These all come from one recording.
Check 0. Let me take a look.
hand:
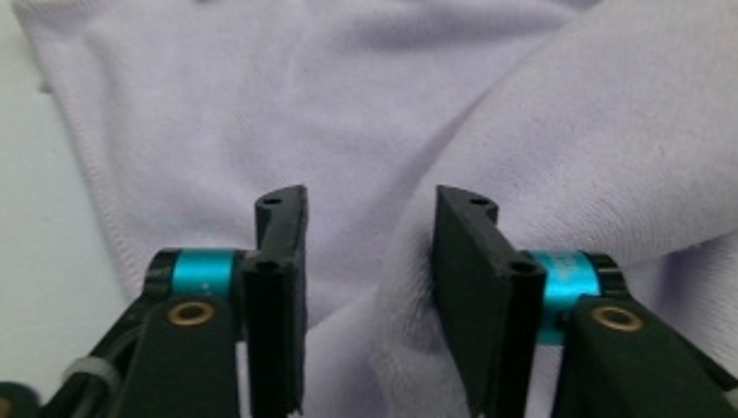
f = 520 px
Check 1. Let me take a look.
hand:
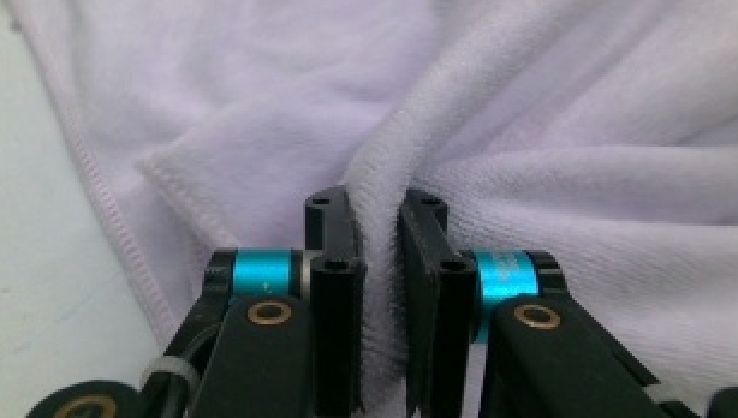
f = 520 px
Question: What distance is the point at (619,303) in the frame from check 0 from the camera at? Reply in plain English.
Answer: By my estimate, the point at (619,303) in the frame from check 0 is 7.7 cm from the camera.

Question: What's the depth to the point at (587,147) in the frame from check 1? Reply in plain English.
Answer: The depth of the point at (587,147) in the frame from check 1 is 15.1 cm.

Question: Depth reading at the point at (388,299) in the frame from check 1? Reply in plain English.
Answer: The camera is separated from the point at (388,299) in the frame from check 1 by 9.8 cm.

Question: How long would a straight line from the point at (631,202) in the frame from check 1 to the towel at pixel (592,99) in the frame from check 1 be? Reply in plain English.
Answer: The segment joining the point at (631,202) in the frame from check 1 and the towel at pixel (592,99) in the frame from check 1 has a length of 3.4 cm.

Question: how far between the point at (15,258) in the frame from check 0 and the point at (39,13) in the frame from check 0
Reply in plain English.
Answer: The distance separating the point at (15,258) in the frame from check 0 and the point at (39,13) in the frame from check 0 is roughly 11.1 cm.

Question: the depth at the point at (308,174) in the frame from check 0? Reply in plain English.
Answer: The camera is separated from the point at (308,174) in the frame from check 0 by 17.7 cm.

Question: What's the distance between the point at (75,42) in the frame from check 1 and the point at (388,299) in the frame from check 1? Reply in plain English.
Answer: A straight line from the point at (75,42) in the frame from check 1 to the point at (388,299) in the frame from check 1 would be 16.9 cm long.

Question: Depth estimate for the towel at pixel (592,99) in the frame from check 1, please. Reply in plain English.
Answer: The camera is separated from the towel at pixel (592,99) in the frame from check 1 by 16.2 cm.

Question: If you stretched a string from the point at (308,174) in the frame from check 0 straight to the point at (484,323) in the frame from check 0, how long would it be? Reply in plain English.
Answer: Straight-line distance, the point at (308,174) in the frame from check 0 to the point at (484,323) in the frame from check 0: 10.6 cm.

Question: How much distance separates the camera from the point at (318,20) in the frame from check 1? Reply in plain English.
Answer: Relative to the camera, the point at (318,20) in the frame from check 1 sits at a depth of 20.8 cm.

